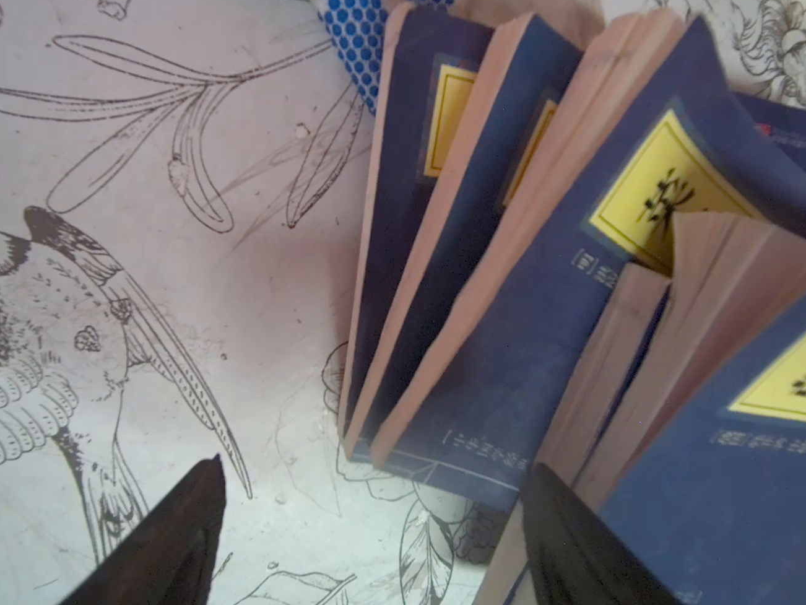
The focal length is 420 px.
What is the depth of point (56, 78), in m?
0.12
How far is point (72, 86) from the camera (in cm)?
12.3
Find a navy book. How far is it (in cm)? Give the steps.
Location: (685, 153)
Opposite edges: (416, 412), (777, 147)
Span in pixels = √((777 − 416)² + (412 − 147)²) = 448 px
Actual span ≈ 12.3 cm
Distance from the camera = focal length × actual span / span in pixels = 420 × 12.3 / 448 = 11.5 cm
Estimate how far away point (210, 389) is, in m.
0.14
